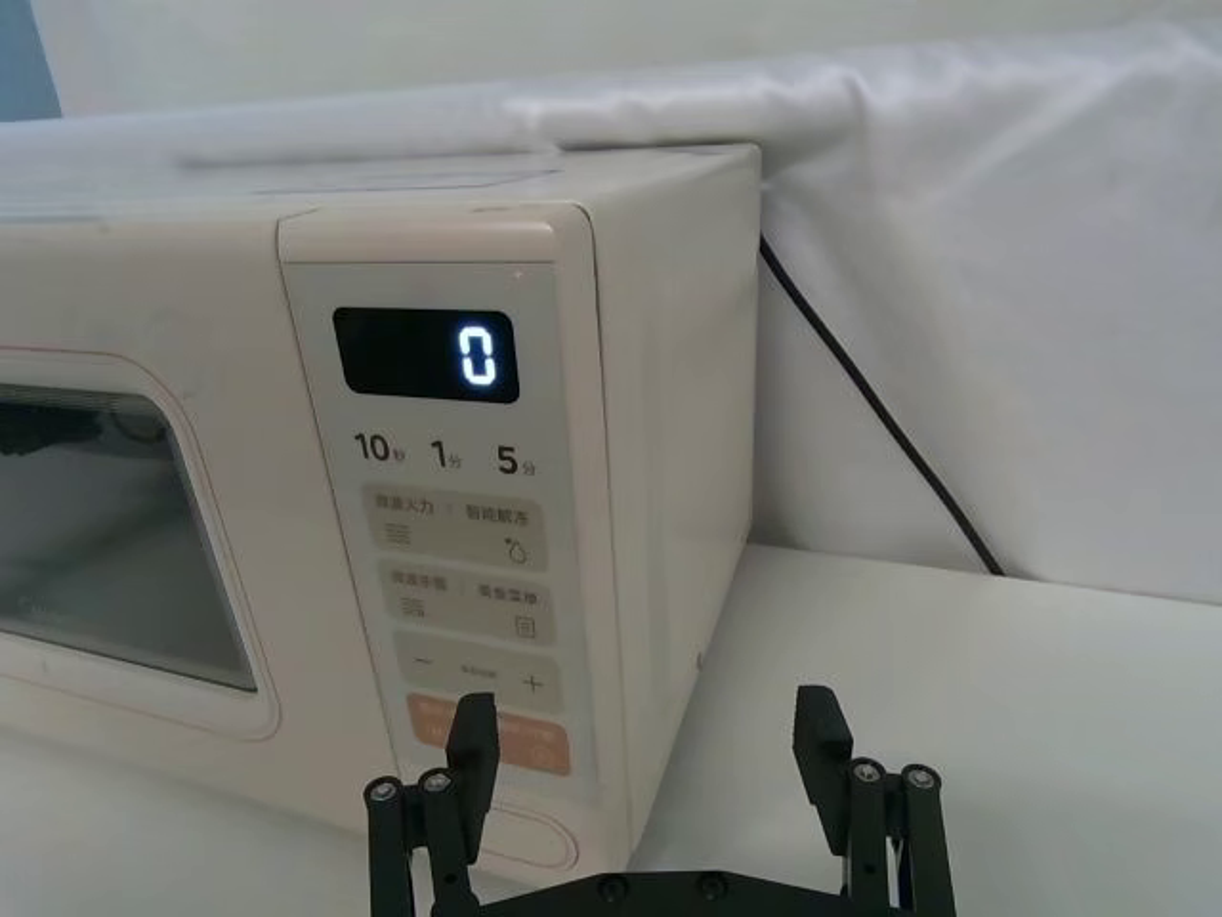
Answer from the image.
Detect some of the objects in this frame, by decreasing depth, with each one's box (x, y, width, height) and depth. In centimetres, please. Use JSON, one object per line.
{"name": "black power cord", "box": [760, 237, 244, 340], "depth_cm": 44.2}
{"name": "white satin cloth", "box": [0, 21, 1222, 581], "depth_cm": 38.3}
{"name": "white microwave oven", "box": [0, 147, 760, 736], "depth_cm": 22.6}

